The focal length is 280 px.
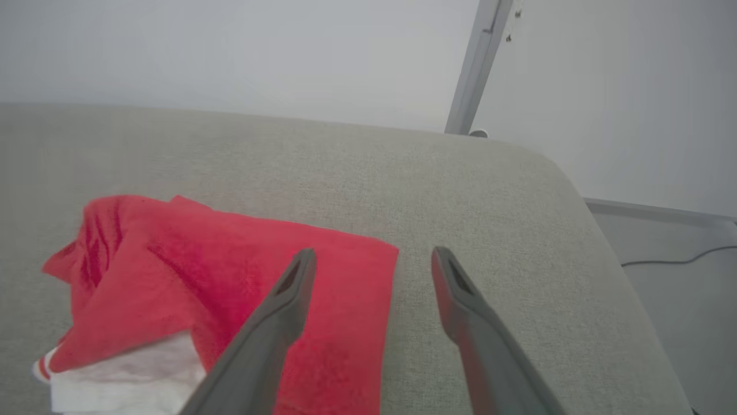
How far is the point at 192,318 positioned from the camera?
0.501 feet

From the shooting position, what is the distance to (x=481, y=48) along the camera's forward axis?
547 millimetres

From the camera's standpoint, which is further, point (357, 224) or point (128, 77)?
point (128, 77)

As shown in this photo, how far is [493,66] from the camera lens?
0.589 m

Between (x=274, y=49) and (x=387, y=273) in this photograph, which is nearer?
(x=387, y=273)

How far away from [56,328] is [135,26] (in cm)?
54.5

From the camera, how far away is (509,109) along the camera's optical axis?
0.653m

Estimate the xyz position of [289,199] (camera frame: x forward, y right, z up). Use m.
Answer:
(0.283, -0.078, 0.007)

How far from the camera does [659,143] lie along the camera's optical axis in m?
0.686

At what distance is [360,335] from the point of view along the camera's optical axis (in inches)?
7.28

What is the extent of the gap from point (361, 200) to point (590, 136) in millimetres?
698

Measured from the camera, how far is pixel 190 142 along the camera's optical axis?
342 millimetres

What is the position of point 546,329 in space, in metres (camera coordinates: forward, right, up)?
(0.218, 0.137, -0.094)

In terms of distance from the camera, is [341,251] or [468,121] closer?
[341,251]

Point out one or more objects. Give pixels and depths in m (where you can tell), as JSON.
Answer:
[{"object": "cable", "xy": [679, 262]}, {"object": "garment", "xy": [219, 283], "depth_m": 0.177}]

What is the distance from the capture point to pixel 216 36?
500 millimetres

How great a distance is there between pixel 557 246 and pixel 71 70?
89.0 cm

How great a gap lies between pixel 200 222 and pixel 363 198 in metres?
0.149
